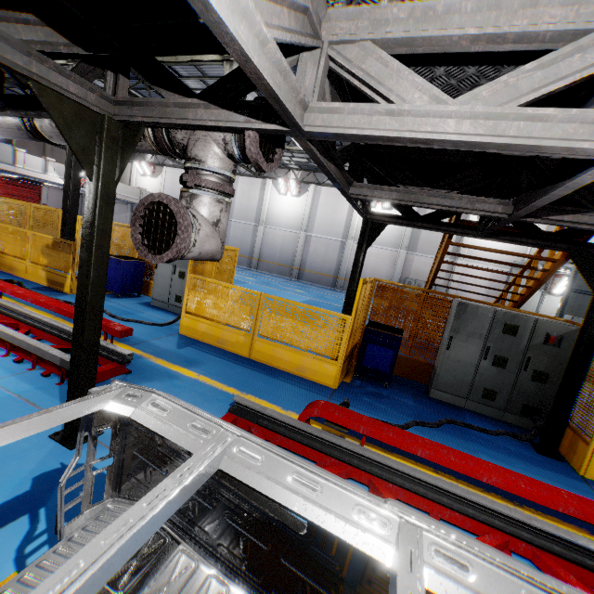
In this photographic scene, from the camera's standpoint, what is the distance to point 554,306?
17750 millimetres

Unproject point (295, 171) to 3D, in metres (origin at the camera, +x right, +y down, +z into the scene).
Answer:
(-0.12, -10.55, 24.91)

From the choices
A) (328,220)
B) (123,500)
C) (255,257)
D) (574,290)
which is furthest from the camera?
(255,257)

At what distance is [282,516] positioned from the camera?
4.02 feet

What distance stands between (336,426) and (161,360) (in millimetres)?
3573

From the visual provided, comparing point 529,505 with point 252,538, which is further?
point 529,505

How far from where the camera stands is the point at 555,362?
223 inches

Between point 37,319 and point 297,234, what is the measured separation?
20988mm

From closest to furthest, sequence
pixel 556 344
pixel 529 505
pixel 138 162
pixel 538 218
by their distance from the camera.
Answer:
pixel 538 218 → pixel 529 505 → pixel 556 344 → pixel 138 162

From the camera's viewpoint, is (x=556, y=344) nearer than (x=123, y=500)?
No

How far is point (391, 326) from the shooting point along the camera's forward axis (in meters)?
7.06

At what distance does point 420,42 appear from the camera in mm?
1923

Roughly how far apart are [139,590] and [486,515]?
3.32m

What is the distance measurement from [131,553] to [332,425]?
351 centimetres

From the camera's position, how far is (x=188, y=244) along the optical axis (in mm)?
2584

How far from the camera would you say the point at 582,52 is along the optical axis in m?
1.65

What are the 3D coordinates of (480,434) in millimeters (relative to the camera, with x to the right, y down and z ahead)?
(3267, 2456, 5293)

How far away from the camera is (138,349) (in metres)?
5.90

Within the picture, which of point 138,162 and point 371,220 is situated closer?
point 371,220

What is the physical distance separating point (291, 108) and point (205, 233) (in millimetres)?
1296

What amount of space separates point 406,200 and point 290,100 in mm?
2431

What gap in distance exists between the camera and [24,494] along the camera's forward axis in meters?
2.59

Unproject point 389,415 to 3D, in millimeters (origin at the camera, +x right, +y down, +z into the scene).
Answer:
(1654, 2120, 5320)
